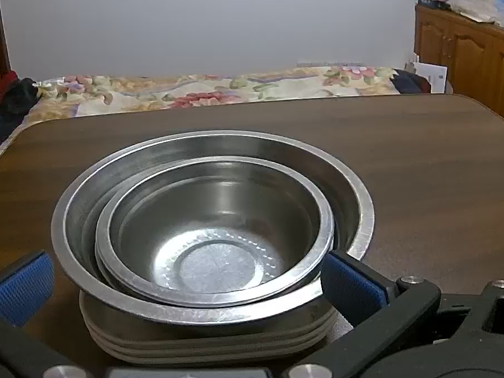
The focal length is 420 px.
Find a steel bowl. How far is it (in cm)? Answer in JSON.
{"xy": [209, 230], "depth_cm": 27.6}
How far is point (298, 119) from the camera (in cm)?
50.5
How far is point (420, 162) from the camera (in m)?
0.390
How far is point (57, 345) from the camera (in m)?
0.225
